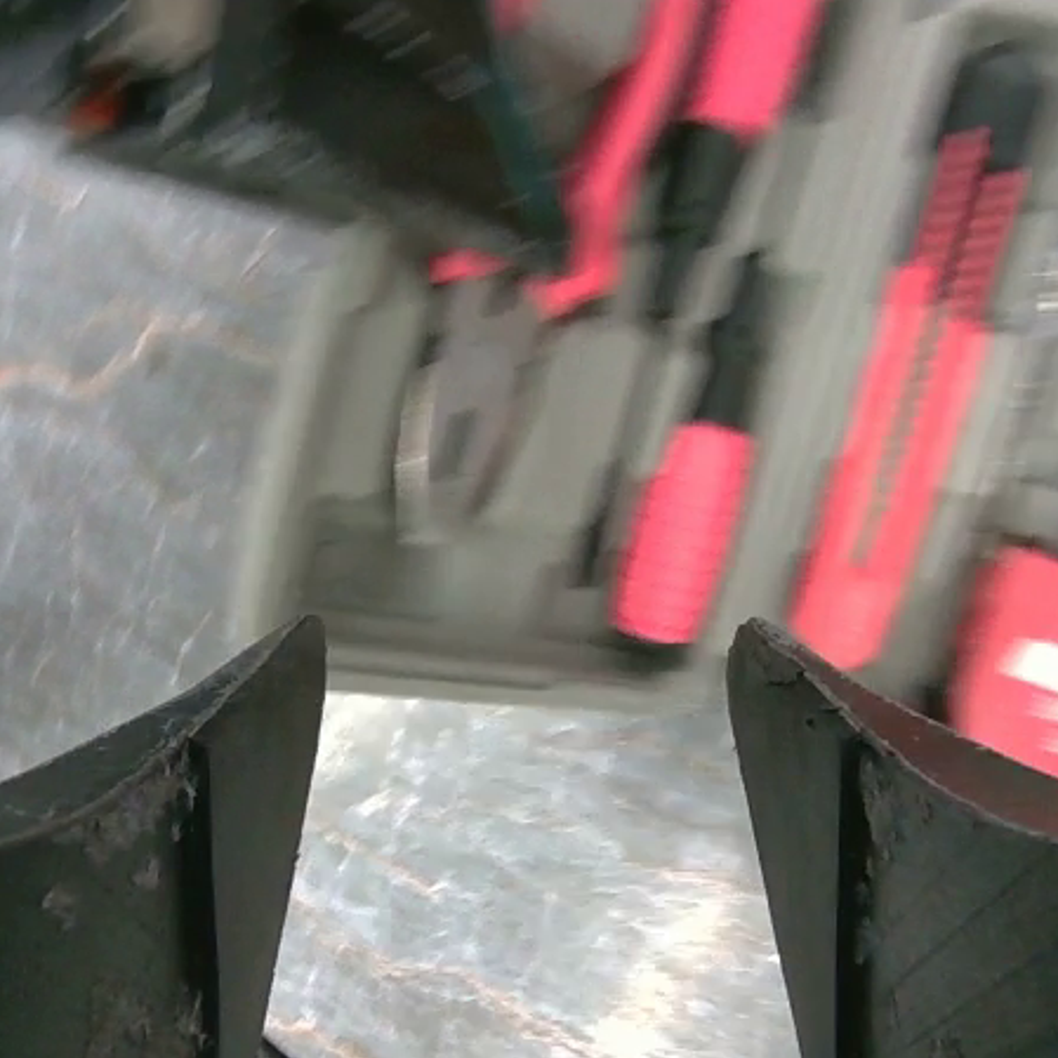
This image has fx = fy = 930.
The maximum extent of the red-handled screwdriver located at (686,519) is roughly 8.7 centimeters.
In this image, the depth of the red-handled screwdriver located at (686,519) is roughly 21.2 centimeters.
